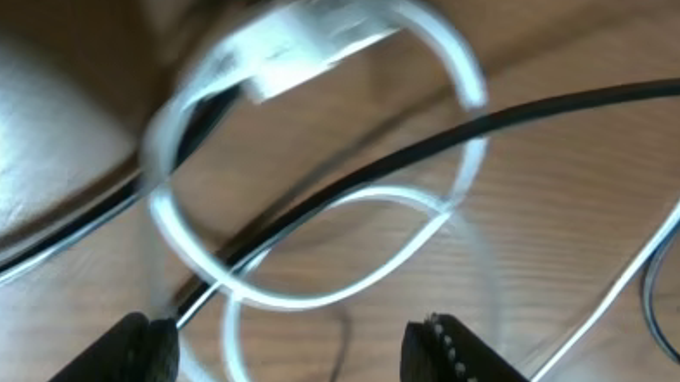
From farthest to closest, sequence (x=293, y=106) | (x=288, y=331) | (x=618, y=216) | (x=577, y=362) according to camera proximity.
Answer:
(x=577, y=362) > (x=618, y=216) > (x=288, y=331) > (x=293, y=106)

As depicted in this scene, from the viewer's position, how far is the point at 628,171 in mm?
220

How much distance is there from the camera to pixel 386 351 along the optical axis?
0.720 ft

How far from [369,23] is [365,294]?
10.1cm

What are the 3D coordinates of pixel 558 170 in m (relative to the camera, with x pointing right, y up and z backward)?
(0.072, 0.007, -0.194)

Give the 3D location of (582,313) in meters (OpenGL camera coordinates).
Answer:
(0.119, -0.060, -0.293)

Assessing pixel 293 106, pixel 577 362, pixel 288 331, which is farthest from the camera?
pixel 577 362

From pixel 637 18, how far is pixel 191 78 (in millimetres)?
128

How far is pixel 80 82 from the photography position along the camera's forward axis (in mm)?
97

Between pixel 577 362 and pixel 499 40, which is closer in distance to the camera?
pixel 499 40

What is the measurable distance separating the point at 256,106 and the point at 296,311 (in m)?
0.079

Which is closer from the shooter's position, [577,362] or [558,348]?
[558,348]

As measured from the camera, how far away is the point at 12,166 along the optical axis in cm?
10.1

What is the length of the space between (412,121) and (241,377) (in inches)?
3.96

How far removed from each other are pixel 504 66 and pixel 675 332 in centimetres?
33.1

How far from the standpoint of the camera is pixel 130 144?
0.110 metres

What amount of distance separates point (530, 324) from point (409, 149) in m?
0.155

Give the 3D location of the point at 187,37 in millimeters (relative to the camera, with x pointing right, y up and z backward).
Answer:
(-28, 29, -101)

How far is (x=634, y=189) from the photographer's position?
0.756 ft

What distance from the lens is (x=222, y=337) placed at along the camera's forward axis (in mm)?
166

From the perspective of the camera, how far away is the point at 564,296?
0.267 metres

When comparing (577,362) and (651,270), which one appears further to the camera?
(577,362)

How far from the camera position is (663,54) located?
0.180 m
